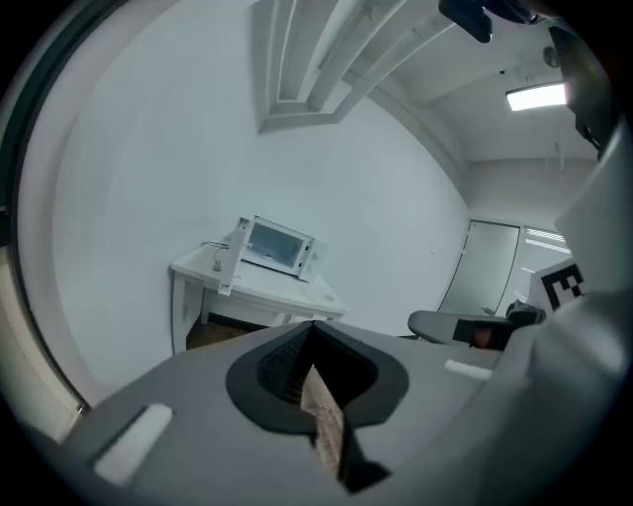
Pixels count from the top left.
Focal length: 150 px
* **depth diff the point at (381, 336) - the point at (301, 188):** -962 mm
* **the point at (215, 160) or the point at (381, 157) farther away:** the point at (381, 157)
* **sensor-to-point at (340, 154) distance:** 1063 mm
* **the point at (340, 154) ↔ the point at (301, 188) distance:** 439 mm
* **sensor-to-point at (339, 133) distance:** 1017 mm
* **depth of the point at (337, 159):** 1066 mm
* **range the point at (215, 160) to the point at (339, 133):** 981 mm
